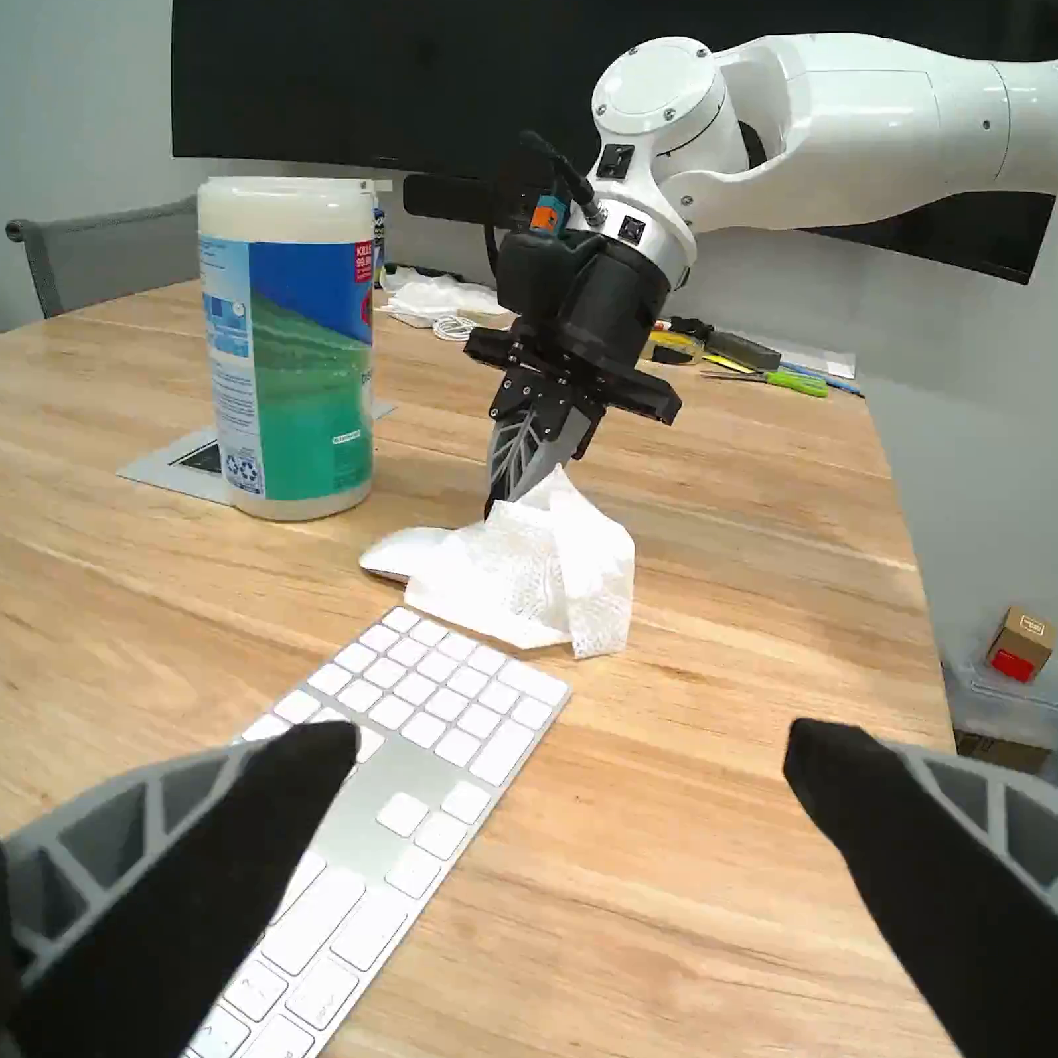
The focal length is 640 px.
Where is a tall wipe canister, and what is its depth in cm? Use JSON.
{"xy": [293, 346], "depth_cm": 37.7}
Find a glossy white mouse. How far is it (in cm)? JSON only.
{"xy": [401, 552], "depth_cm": 40.2}
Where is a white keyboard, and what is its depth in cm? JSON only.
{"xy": [434, 704], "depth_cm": 31.0}
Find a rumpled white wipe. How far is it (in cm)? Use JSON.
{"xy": [542, 574], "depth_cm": 36.2}
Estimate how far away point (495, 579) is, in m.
0.37
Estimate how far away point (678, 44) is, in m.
0.33
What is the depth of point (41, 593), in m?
0.34
